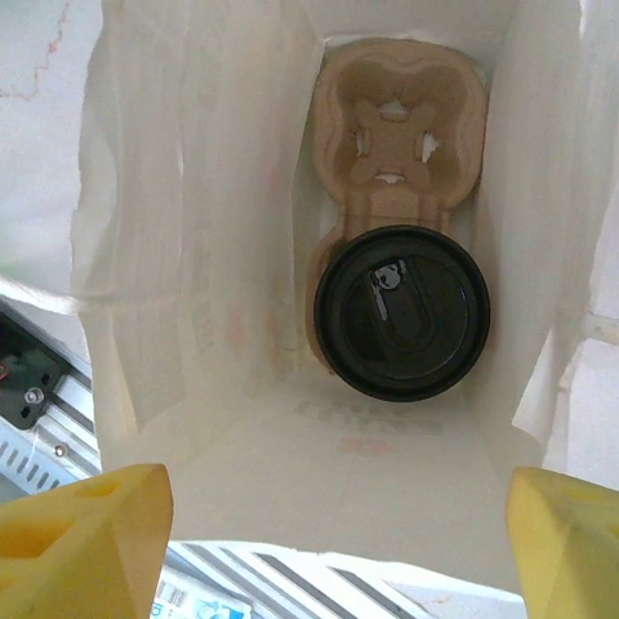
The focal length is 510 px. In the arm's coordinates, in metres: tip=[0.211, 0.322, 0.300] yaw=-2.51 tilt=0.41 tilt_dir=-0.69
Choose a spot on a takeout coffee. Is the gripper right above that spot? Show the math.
Takeout coffee: pixel (401, 314)
Where the gripper would land: (372, 356)
Error right in the image ≈ 0.013 m
Error up in the image ≈ 0.021 m
Image right, in the arm's axes = (cos(yaw), sin(yaw)) = (cos(-2.51), sin(-2.51)) = (-0.807, -0.590)
Image up, in the arm's axes = (-sin(yaw), cos(yaw)) = (0.590, -0.807)
Move = error right * image right + error up * image up = 0.013 * (-0.807, -0.590) + 0.021 * (0.590, -0.807) = (0.002, -0.025) m
Target = tip + move = (0.211, 0.322) + (0.002, -0.025) = (0.213, 0.297) m
Length of the move = sqrt(0.002^2 + (-0.025)^2) = 0.025 m
Lined up (within 0.02 m)? 0.025 >= 0.02, so no
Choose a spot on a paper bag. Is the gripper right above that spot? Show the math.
Paper bag: pixel (200, 258)
Where the gripper would land: (372, 356)
Error right in the image ≈ -0.063 m
Error up in the image ≈ 0.046 m
Image right, in the arm's axes = (cos(yaw), sin(yaw)) = (cos(-2.51), sin(-2.51)) = (-0.807, -0.590)
Image up, in the arm's axes = (-sin(yaw), cos(yaw)) = (0.590, -0.807)
Move = error right * image right + error up * image up = -0.063 * (-0.807, -0.590) + 0.046 * (0.590, -0.807) = (0.078, 0.000) m
Target = tip + move = (0.211, 0.322) + (0.078, 0.000) = (0.289, 0.322) m
Length of the move = sqrt(0.078^2 + 0.000^2) = 0.078 m
Lined up (within 0.02 m)? 0.078 >= 0.02, so no
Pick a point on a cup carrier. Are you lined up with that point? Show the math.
Cup carrier: pixel (401, 121)
Where the gripper would land: (372, 356)
Error right in the image ≈ 0.014 m
Error up in the image ≈ 0.146 m
Image right, in the arm's axes = (cos(yaw), sin(yaw)) = (cos(-2.51), sin(-2.51)) = (-0.807, -0.590)
Image up, in the arm's axes = (-sin(yaw), cos(yaw)) = (0.590, -0.807)
Move = error right * image right + error up * image up = 0.014 * (-0.807, -0.590) + 0.146 * (0.590, -0.807) = (0.075, -0.126) m
Target = tip + move = (0.211, 0.322) + (0.075, -0.126) = (0.286, 0.196) m
Length of the move = sqrt(0.075^2 + (-0.126)^2) = 0.147 m
Lined up (within 0.02 m)? 0.147 >= 0.02, so no
